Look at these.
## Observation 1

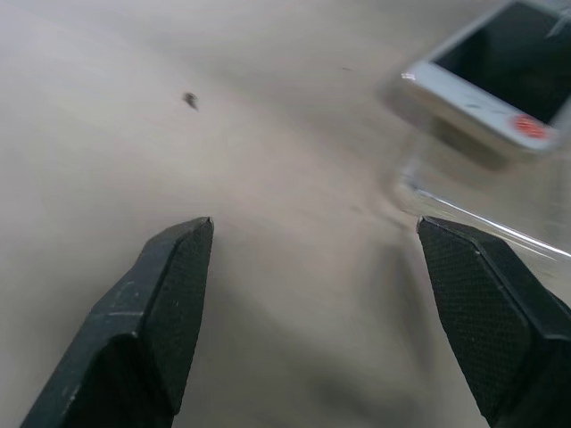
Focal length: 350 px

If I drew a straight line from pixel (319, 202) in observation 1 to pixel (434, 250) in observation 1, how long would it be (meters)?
Estimated: 0.039 m.
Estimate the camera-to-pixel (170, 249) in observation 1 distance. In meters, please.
Somewhere near 0.072 m.
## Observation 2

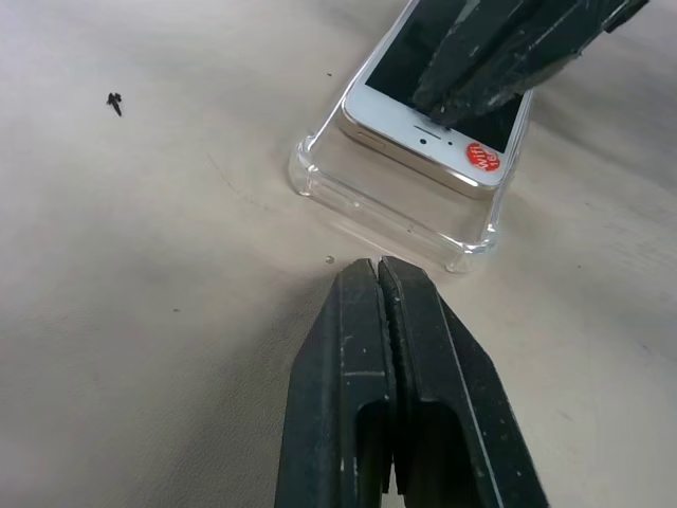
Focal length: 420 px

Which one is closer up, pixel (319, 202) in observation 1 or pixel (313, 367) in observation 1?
Pixel (313, 367) in observation 1 is in front.
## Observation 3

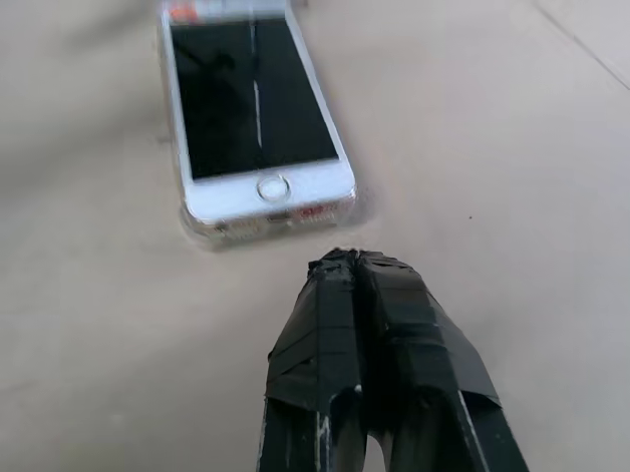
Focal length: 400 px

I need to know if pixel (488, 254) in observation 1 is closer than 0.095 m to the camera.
yes
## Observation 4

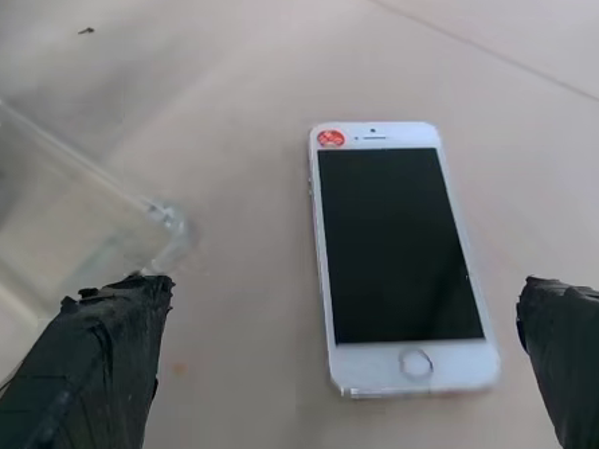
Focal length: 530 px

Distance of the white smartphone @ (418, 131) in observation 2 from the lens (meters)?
The camera is 0.123 m from the white smartphone @ (418, 131) in observation 2.
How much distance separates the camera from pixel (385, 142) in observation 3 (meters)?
Roughly 0.166 m from the viewpoint.
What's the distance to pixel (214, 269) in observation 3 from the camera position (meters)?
The camera is 0.134 m from pixel (214, 269) in observation 3.
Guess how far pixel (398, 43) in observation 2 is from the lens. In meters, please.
Somewhere near 0.138 m.
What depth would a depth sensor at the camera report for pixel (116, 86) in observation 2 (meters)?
Maybe 0.120 m.
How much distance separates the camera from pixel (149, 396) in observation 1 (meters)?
Approximately 0.064 m.
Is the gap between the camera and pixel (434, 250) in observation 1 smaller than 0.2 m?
yes
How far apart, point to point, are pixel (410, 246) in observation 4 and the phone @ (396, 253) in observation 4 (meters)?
About 0.006 m.
